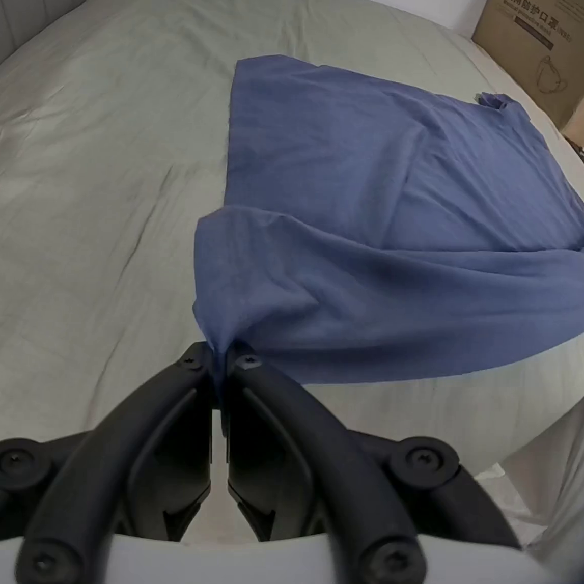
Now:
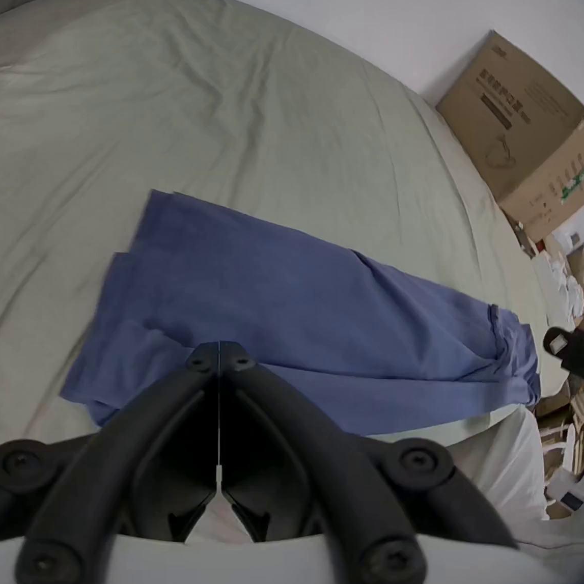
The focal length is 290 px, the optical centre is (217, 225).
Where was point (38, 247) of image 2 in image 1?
[112, 322]
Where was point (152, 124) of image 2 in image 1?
[202, 139]
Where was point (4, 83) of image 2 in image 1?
[26, 134]
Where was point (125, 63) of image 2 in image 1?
[151, 76]
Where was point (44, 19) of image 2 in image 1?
[50, 53]
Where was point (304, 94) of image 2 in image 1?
[350, 60]
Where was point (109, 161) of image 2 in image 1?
[167, 197]
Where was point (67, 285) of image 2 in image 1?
[156, 362]
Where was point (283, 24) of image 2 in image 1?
out of view
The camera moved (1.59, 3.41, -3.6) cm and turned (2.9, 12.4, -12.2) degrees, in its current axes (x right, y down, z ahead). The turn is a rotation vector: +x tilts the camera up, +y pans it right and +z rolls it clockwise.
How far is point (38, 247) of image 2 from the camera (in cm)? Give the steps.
Match in image 1: (112, 322)
Lens distortion: too large to triangulate
Estimated depth ~ 18.2 cm
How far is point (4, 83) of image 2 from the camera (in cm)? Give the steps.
Match in image 1: (26, 134)
Lens distortion: too large to triangulate
Estimated depth ~ 26.7 cm
